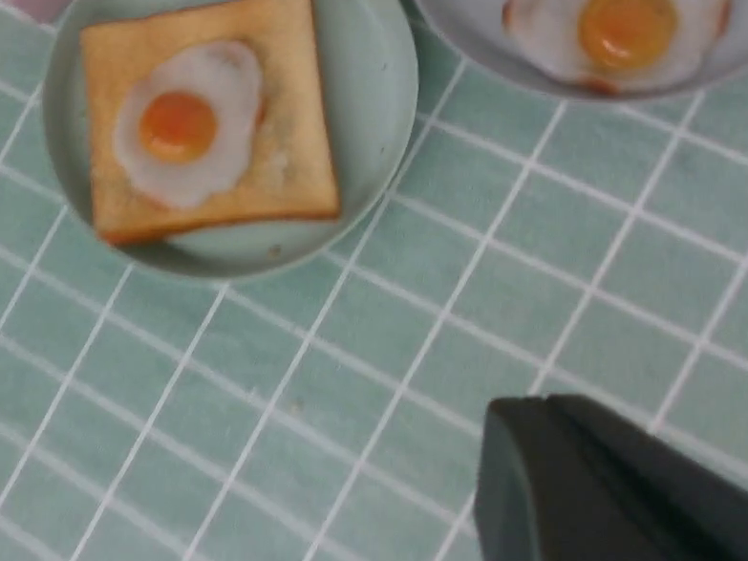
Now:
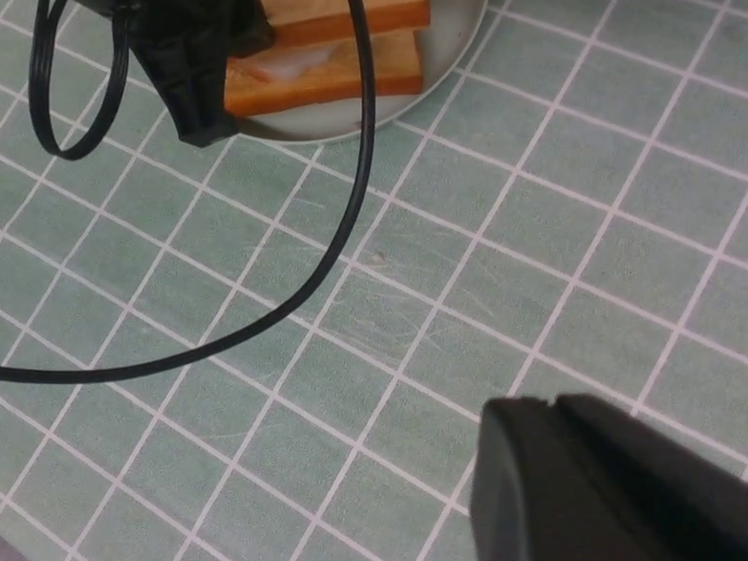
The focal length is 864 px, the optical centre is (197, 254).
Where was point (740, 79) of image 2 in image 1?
[690, 220]
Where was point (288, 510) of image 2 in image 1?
out of view
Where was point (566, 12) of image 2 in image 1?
[503, 123]
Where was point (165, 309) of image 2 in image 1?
[70, 450]
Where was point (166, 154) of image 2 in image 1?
[64, 269]
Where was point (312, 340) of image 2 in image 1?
[229, 495]
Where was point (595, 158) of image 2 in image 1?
[529, 305]
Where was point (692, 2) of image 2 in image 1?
[644, 122]
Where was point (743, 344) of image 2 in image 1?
hidden
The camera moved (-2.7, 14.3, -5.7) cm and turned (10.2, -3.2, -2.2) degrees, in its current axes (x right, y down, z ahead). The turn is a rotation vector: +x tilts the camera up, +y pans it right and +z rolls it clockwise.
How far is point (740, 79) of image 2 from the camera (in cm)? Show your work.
In image 1: (690, 220)
Lens distortion: small
Corrected for the turn = (690, 220) rotated by (-10.2, 3.2, 2.2) degrees = (760, 397)
Parallax in y = 397 − 79 = 318 px
Pixels from centre = 397 − 254 = 143 px
Depth = (focal length × move down − pixels from centre × move ahead) / parallax = (864 × 14.3 − 143 × (-5.7)) / 318 = (12355.2 − (-815.1)) / 318 = 13170.3 / 318 = 41.4 cm
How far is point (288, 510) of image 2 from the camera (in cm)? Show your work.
In image 1: out of view, so can't triangulate
Estimated depth ≈ 41.6 cm
